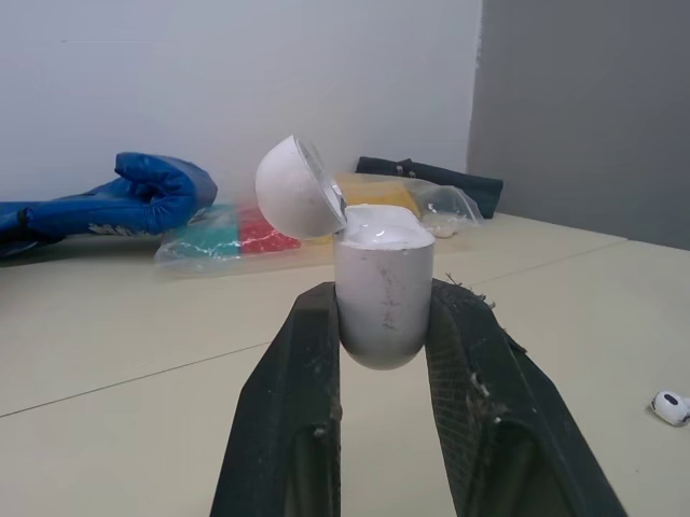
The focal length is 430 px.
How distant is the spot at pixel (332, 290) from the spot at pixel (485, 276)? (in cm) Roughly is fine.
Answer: Just about 36 centimeters.
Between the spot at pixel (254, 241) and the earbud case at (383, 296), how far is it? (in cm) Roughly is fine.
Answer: Just about 42 centimeters.
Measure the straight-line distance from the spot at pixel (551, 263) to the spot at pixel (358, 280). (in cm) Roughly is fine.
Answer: Estimated: 44 centimeters.
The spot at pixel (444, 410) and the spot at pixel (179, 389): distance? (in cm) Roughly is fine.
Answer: 20 centimeters
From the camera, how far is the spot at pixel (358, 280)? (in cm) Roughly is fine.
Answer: That's 8 centimeters.
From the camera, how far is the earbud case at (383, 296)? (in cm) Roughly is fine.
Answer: Close to 8 centimeters.
